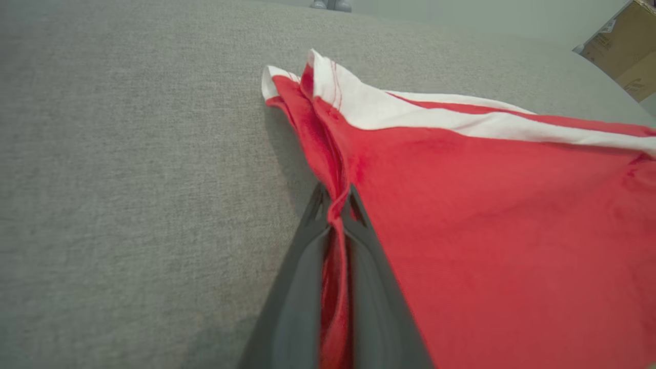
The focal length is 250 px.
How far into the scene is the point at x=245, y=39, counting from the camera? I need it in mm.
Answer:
Maybe 160 millimeters.
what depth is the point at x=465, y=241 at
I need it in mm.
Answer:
120 millimeters, roughly.
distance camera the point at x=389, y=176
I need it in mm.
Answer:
Roughly 128 millimeters.
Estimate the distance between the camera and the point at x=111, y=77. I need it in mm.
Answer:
I'd say 125 millimeters.
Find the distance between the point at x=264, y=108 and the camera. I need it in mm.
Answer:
The depth is 137 millimeters.
